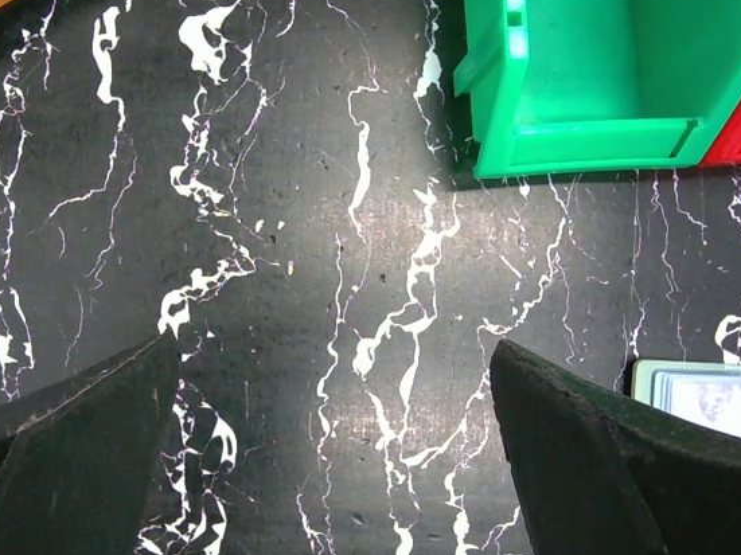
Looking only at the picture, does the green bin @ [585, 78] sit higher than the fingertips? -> yes
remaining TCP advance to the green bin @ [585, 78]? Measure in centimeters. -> 20.2
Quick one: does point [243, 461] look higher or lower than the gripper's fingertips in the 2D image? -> lower
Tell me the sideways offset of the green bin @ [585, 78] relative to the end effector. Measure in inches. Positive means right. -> 5.6
